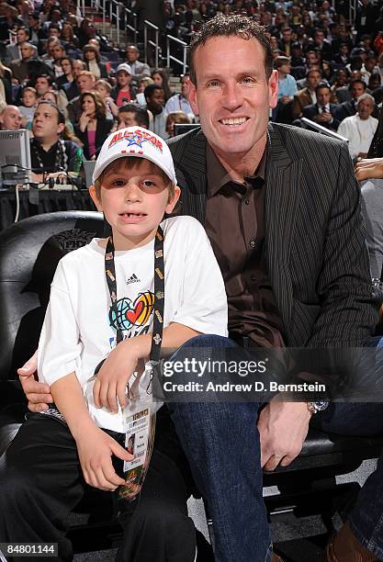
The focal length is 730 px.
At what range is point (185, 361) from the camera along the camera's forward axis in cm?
145

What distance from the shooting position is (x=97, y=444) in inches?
56.8

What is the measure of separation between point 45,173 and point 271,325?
3.06 m

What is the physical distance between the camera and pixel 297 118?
8.73m

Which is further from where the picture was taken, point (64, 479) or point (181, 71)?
point (181, 71)

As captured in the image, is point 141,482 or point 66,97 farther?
point 66,97

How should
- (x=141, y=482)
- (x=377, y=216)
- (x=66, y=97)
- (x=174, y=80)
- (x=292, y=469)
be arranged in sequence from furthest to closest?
(x=174, y=80)
(x=66, y=97)
(x=377, y=216)
(x=292, y=469)
(x=141, y=482)

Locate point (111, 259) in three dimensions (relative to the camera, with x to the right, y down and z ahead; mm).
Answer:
(-173, -47, 1583)

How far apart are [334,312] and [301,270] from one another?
131 mm

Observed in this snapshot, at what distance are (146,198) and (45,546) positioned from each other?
2.42 feet

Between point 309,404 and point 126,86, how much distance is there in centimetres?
737

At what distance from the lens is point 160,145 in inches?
63.6

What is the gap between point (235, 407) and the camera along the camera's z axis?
1.43m

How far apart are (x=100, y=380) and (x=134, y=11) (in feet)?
39.1

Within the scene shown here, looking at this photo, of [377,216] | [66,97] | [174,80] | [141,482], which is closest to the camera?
[141,482]

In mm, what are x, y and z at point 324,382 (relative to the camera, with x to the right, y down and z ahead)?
(310, 236, 1697)

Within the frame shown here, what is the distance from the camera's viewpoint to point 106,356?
158cm

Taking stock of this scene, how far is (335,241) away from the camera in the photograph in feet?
5.90

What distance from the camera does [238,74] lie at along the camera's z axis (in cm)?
174

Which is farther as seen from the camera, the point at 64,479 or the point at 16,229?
the point at 16,229

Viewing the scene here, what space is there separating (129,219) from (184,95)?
22.3 ft

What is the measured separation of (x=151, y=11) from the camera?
1224cm

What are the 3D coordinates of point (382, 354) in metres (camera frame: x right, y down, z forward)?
(0.45, 0.17, 1.73)
